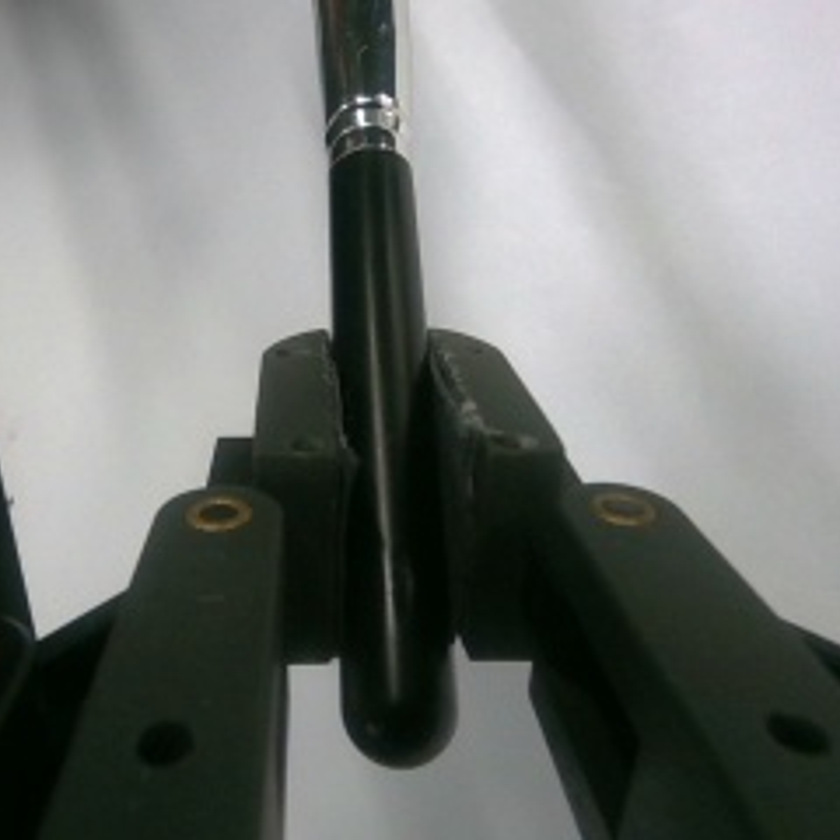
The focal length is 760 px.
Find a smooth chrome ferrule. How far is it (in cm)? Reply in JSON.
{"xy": [376, 89], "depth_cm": 9.8}
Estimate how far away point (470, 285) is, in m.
0.171
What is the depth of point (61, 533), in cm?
20.0
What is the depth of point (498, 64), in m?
0.185
